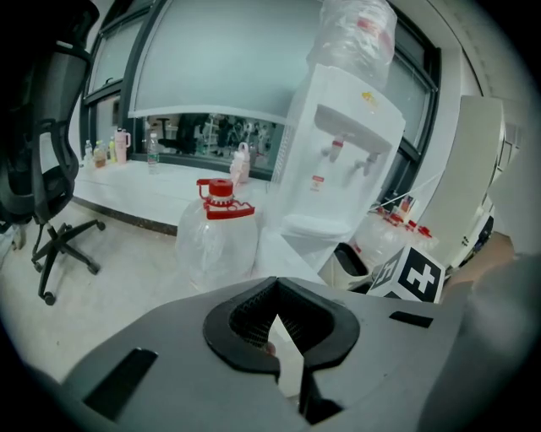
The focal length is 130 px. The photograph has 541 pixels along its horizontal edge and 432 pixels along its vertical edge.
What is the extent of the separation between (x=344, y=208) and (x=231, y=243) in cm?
34.7

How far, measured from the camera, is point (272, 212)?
1.145 feet

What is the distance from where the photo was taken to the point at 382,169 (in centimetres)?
28.3

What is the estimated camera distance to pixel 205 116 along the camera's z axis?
708mm

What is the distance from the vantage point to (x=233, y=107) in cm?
66.2

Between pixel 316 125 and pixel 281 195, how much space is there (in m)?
0.185

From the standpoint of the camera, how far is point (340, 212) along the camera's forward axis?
0.381 m

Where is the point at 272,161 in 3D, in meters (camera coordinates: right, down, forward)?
(-0.007, -0.399, 0.924)

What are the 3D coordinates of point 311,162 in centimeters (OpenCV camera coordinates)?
(9.5, -13.1, 30.1)

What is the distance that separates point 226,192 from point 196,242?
0.139 meters

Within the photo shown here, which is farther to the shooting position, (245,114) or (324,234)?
(245,114)

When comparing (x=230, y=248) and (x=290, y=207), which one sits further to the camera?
(x=290, y=207)

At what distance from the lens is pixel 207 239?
0.265 m

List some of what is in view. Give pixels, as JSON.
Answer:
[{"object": "water bottle", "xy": [215, 245]}]

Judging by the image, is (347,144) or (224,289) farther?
(347,144)

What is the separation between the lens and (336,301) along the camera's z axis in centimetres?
6.0

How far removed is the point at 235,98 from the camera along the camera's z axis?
2.069ft

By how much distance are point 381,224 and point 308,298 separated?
2.665ft
